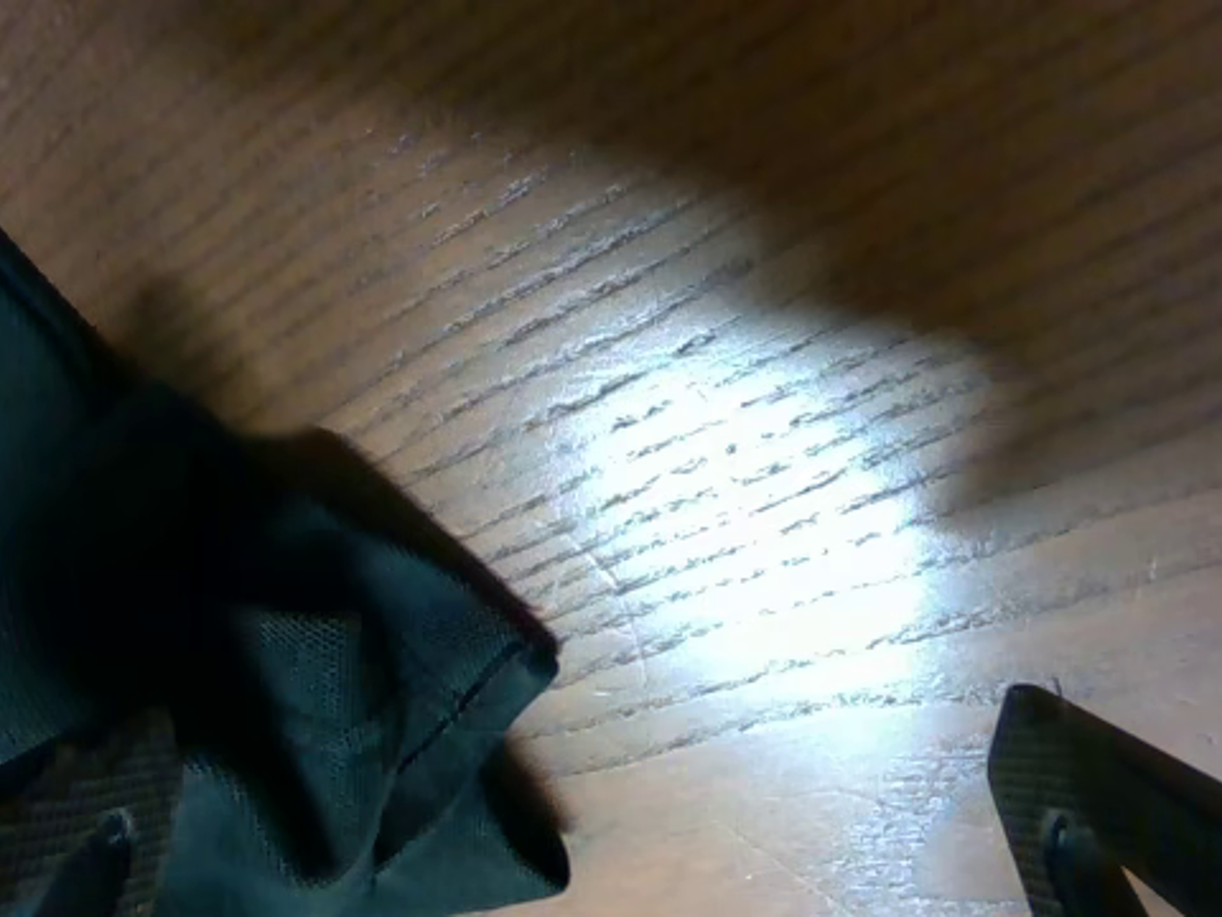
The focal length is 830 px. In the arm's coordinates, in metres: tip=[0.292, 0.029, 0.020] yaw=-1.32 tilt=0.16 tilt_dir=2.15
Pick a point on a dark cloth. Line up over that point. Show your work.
Dark cloth: pixel (57, 569)
Where the gripper would land: (612, 581)
Gap right in the picture ≈ -0.074 m
Gap up in the picture ≈ 0.009 m
Picture right, in the arm's axes = (cos(yaw), sin(yaw)) = (cos(-1.32), sin(-1.32)) = (0.248, -0.969)
Picture up, in the arm's axes = (-sin(yaw), cos(yaw)) = (0.969, 0.248)
Move = gap right × picture right + gap up × picture up = -0.074 × (0.248, -0.969) + 0.009 × (0.969, 0.248) = (-0.010, 0.074) m
New position = tip + move = (0.292, 0.029) + (-0.010, 0.074) = (0.282, 0.103) m
Length of the move = √((-0.010)² + 0.074²) = 0.075 m
Lined up to begin with (within 0.02 m)? 0.075 ≥ 0.02, so no
